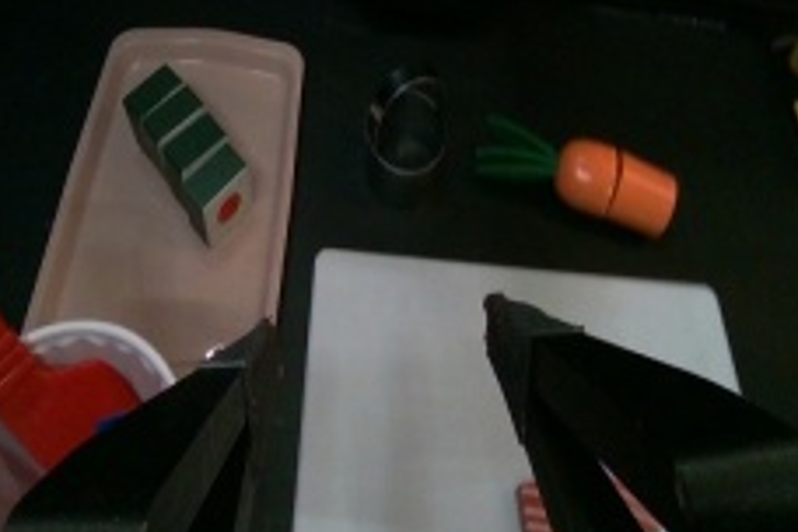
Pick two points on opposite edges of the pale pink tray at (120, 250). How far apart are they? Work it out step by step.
Actual size ≈ 14.5 cm
Edge pixels: (76, 161), (284, 224)
Apparent size = √((284 - 76)² + (224 - 161)²) = 217 px
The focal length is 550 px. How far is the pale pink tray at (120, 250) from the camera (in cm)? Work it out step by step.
Distance = focal length · actual size / apparent size = 550 · 14.5 / 217 = 36.8 cm
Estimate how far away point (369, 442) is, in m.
0.31
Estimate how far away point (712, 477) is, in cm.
7.2
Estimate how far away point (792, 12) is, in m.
0.48
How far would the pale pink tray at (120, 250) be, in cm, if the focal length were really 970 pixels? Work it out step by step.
Distance = focal length · actual size / apparent size = 970 · 14.5 / 217 = 64.8 cm
